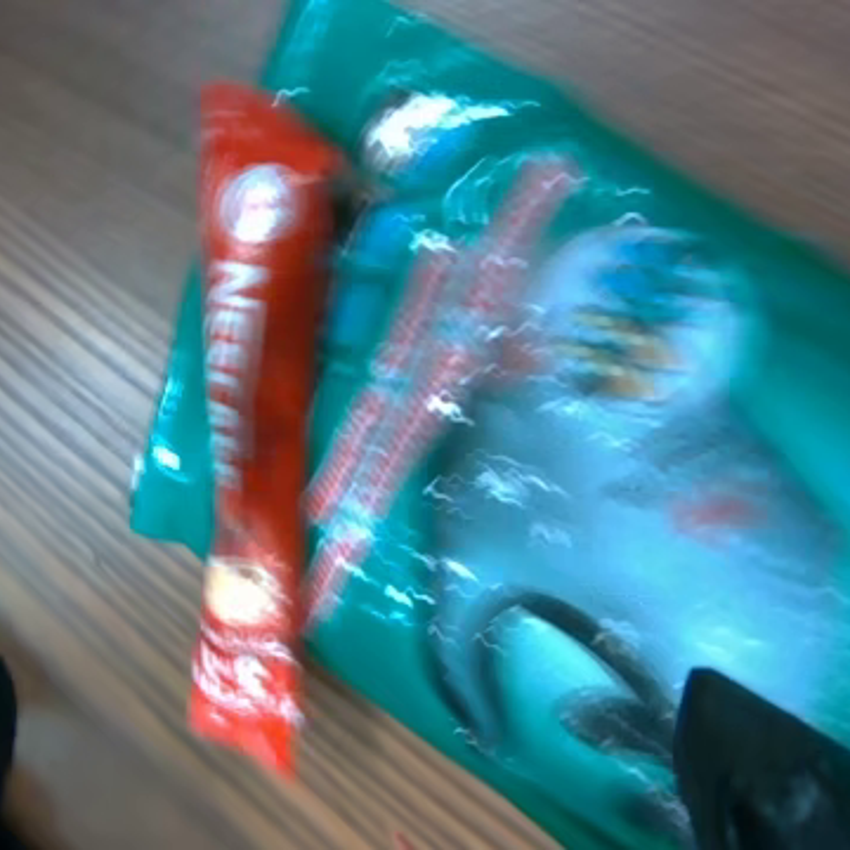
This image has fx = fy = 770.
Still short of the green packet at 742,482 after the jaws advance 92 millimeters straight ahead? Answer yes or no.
no

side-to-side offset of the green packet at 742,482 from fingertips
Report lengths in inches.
right by 2.6 inches

